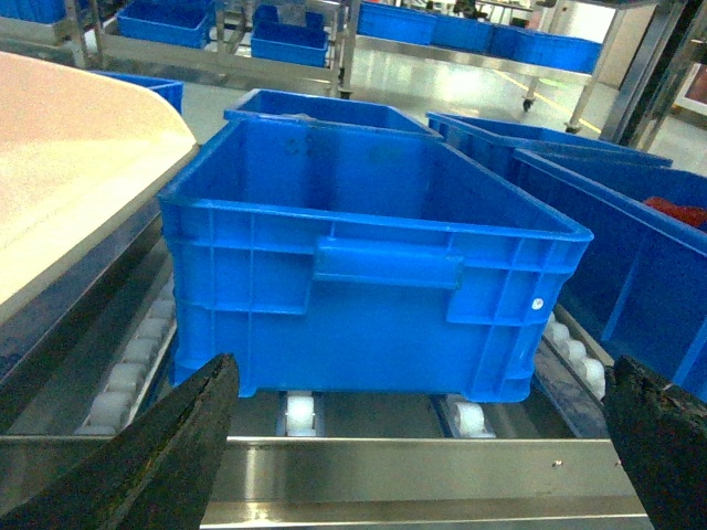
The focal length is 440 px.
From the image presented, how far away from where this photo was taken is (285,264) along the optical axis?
0.317 meters

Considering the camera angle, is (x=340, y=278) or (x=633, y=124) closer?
(x=340, y=278)

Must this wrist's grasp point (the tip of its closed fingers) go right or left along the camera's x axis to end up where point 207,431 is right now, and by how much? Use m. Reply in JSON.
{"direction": "left", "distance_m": 0.040}

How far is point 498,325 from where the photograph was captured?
0.359 meters

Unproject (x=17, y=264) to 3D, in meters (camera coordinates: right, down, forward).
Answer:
(-0.129, -0.004, 0.165)

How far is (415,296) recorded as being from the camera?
0.342 meters

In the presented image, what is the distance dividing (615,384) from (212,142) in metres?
0.477

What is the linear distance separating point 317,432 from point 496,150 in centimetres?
65.5

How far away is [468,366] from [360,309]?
118mm

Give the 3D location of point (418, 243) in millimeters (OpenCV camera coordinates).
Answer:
(42, -22, 322)

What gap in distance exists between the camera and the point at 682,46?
0.947 m

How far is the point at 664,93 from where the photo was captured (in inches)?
39.78

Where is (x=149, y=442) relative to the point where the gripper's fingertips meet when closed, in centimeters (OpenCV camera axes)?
(-4.4, 0.5, -2.9)

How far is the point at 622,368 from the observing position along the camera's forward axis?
0.095 m

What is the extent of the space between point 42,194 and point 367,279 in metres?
0.194

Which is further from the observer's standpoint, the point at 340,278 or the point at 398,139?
the point at 398,139

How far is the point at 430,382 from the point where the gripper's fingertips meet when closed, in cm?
30.4

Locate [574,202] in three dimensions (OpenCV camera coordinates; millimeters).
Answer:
(296, -99, 609)

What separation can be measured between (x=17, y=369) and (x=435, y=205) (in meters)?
0.542

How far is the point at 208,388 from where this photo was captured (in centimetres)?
8.8

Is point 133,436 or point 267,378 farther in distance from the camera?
point 267,378

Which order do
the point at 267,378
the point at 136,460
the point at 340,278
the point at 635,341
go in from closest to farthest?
the point at 136,460 → the point at 340,278 → the point at 267,378 → the point at 635,341

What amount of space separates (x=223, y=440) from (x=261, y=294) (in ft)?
0.774

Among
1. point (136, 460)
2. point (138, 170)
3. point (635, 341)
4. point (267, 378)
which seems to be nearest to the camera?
point (136, 460)

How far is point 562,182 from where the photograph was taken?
65.0 centimetres

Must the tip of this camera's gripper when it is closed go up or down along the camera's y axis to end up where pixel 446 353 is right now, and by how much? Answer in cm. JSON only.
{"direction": "down", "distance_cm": 4.5}

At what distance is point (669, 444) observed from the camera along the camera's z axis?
0.077 metres
